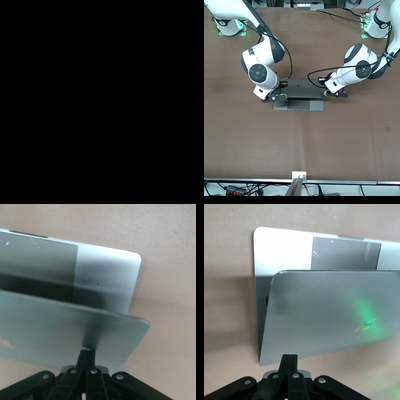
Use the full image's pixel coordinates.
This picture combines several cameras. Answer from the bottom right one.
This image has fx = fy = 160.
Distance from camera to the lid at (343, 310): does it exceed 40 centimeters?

Nope.

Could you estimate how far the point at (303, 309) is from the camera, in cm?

The point at (303, 309) sits about 18.5 centimeters away.

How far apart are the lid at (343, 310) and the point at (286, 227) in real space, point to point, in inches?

I get 5.5 inches.

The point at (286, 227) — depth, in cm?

I'd say 22.1 centimeters.

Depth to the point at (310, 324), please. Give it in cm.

I'd say 21.5 centimeters.

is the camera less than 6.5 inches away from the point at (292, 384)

Yep.

